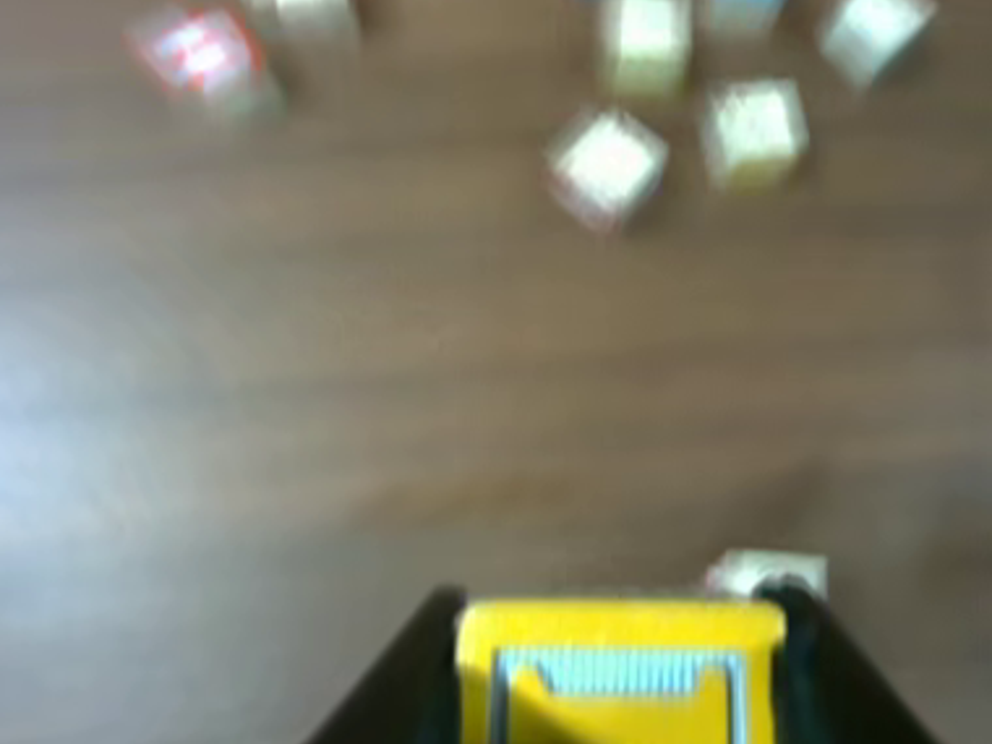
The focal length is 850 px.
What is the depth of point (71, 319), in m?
0.334
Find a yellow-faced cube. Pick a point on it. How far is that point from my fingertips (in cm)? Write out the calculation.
Where the fingertips would meet: at (613, 633), depth ≈ 9.5 cm
Yellow-faced cube: at (758, 121), depth ≈ 35.3 cm
Ahead = object depth - fingertip depth = 35.3 - 9.5 = 25.8 cm
Right of the fingertips ≈ 5.8 cm
Down from the fingertips ≈ -12.2 cm
Distance = √(ahead² + right² + down²) = √(25.8² + 5.8² + (-12.2)²) = 29.1 cm
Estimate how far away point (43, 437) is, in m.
0.321
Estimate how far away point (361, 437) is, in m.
0.333
